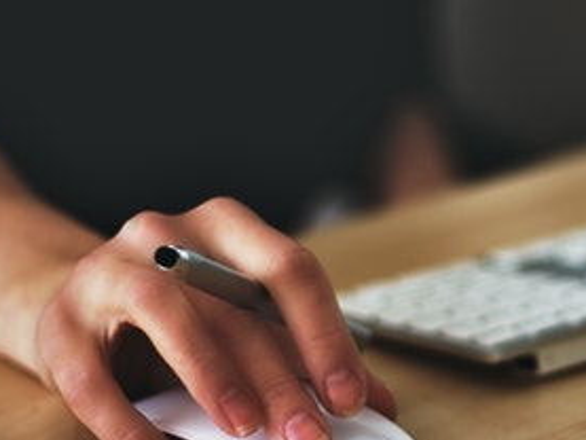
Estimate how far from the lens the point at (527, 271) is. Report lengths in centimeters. 114.2 cm
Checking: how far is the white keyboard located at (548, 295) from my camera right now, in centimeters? 108.9 cm
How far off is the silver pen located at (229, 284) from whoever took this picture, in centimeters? 91.6 cm
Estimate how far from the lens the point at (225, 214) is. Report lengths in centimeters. 94.9 cm
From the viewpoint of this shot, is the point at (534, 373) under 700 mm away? nope
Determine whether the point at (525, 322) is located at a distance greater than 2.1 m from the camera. nope
